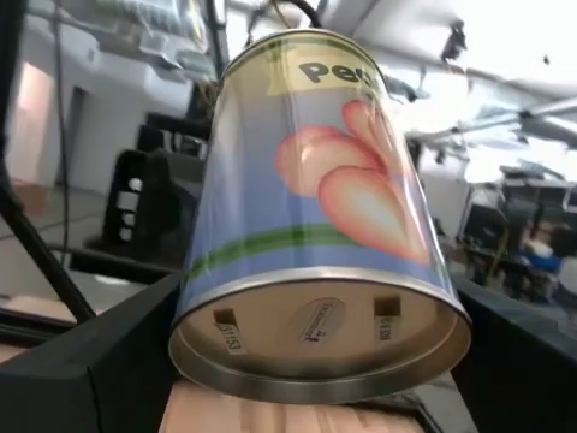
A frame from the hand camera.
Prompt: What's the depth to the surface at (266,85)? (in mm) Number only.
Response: 107

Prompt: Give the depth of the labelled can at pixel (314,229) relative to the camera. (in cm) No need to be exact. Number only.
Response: 8

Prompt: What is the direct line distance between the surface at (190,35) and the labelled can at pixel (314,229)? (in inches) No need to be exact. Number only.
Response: 203

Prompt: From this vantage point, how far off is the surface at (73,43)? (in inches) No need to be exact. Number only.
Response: 182

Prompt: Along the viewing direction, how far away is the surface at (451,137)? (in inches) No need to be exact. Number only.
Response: 203

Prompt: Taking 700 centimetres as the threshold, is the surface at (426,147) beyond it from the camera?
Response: no

